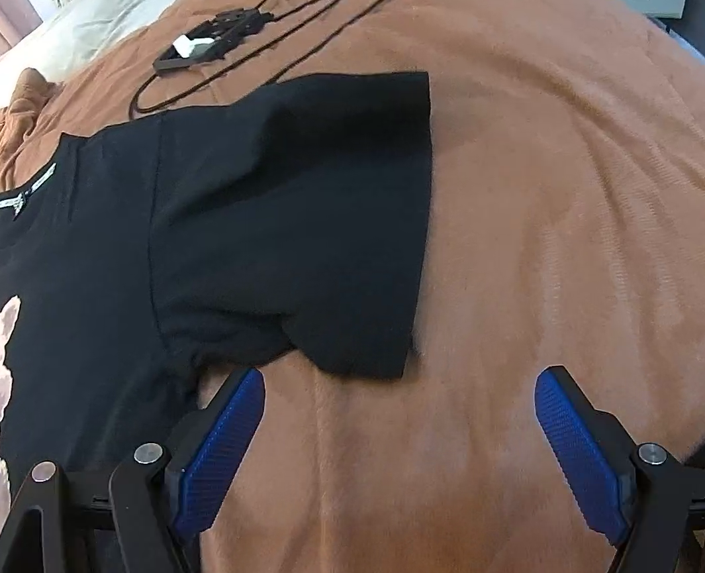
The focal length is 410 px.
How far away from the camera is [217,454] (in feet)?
0.279

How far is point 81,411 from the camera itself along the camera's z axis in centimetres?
21.6

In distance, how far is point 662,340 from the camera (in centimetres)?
15.1

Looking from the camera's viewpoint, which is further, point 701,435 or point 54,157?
point 54,157

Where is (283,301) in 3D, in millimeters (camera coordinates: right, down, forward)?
(-34, 7, 207)

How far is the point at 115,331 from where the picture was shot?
23.3 cm

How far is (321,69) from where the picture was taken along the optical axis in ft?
0.910

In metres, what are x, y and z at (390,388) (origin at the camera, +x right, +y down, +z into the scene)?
(0.016, 0.044, 0.180)

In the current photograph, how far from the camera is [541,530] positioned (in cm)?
13.3

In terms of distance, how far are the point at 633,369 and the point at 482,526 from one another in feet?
0.301

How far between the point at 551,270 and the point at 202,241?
19.0 centimetres

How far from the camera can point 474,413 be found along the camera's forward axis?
16.4 cm

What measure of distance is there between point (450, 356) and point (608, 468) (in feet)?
0.379

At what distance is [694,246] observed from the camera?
0.163 m

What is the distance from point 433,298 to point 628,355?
9.3cm

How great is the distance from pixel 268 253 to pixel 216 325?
0.047m

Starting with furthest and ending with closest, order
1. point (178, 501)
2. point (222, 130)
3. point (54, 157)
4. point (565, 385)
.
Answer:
point (54, 157), point (222, 130), point (565, 385), point (178, 501)

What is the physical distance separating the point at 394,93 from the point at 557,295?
136 mm

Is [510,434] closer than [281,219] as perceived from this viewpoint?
Yes

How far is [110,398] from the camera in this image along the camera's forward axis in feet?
0.696

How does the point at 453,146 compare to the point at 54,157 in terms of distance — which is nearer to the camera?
the point at 453,146

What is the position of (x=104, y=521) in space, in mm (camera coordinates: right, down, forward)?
(-50, 46, 63)

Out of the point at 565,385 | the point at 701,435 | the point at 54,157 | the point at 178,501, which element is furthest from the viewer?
the point at 54,157
